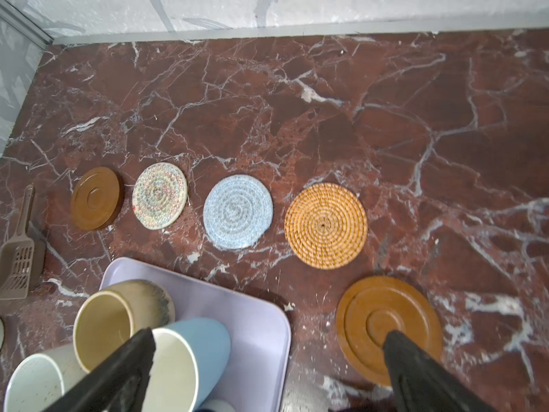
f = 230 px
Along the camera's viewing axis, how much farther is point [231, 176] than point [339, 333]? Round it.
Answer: 0.09 m farther.
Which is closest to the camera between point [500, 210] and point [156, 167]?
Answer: point [500, 210]
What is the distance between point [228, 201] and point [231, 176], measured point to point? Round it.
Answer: Roughly 0.04 m in a straight line.
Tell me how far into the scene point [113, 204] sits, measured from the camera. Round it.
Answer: Its depth is about 0.39 m.
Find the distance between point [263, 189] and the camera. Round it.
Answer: Close to 0.34 m.
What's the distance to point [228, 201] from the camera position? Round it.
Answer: 0.35 m, roughly.
